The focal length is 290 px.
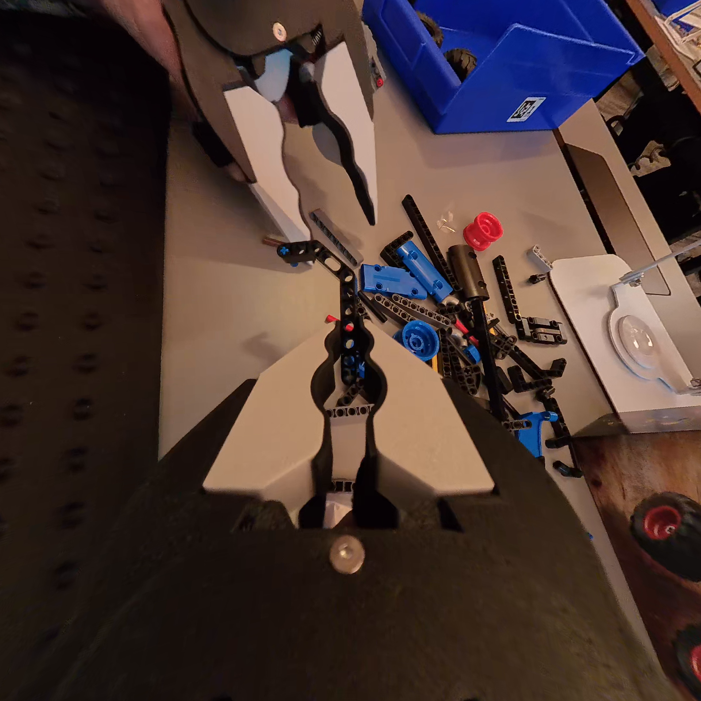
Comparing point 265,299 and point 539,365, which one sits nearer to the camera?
point 265,299

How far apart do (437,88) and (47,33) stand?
0.304m

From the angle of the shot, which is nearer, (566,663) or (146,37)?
(566,663)

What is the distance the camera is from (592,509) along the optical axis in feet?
0.795

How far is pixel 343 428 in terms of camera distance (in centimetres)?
19.2

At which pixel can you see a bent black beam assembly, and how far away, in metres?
(347, 292), 0.145 metres

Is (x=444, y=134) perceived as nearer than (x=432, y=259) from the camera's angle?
No

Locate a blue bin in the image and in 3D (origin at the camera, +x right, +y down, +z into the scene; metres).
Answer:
(493,76), at (0.137, -0.263, 0.282)

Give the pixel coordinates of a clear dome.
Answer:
[625, 333]

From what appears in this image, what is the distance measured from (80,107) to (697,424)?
44.0cm

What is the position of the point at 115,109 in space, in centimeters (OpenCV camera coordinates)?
(-14.9, -15.2, 18.6)

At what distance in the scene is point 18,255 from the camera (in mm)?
143

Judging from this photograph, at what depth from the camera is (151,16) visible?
0.460 feet

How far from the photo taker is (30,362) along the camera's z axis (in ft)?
0.432

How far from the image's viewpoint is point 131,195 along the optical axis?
0.572 feet

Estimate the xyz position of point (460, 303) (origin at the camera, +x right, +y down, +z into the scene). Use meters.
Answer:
(0.095, -0.041, 0.255)

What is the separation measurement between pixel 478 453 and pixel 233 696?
60 mm

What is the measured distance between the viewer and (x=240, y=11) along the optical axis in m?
0.133

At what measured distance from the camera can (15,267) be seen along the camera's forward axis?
0.141 metres

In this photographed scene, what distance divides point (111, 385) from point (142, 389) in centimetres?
1.3
